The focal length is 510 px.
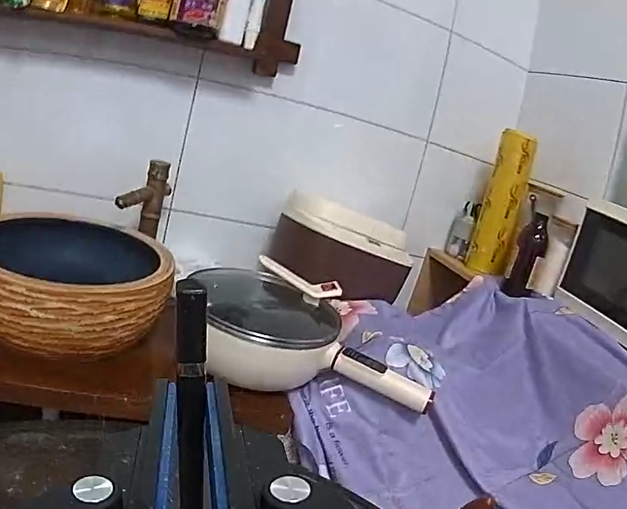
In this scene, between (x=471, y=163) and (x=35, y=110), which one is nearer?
(x=35, y=110)

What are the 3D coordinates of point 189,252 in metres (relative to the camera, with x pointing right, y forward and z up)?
(-0.282, 1.125, 0.004)

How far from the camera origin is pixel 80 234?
91.8 centimetres

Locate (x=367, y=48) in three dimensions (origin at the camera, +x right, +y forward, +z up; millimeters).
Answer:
(146, 1118, 479)

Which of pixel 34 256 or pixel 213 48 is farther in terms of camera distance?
pixel 213 48

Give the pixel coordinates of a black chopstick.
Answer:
[192, 489]

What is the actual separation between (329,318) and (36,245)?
572mm

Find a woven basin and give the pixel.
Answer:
(63, 285)

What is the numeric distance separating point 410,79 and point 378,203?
32.2cm

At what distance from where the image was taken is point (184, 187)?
1.072m

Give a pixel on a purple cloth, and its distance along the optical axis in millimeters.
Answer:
(522, 424), 846 millimeters

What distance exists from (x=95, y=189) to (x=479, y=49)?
103.6 cm

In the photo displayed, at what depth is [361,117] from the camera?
116.8 cm

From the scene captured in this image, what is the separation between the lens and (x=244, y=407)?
0.766 metres

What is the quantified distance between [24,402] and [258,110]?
2.514 ft

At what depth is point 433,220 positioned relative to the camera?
1.334 meters

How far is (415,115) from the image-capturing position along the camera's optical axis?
47.85 inches

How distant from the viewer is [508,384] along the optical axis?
92.3 cm

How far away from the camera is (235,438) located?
0.300 feet

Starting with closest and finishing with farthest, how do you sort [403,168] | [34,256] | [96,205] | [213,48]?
1. [34,256]
2. [213,48]
3. [96,205]
4. [403,168]

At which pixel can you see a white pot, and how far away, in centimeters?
(267, 343), 74.5 centimeters
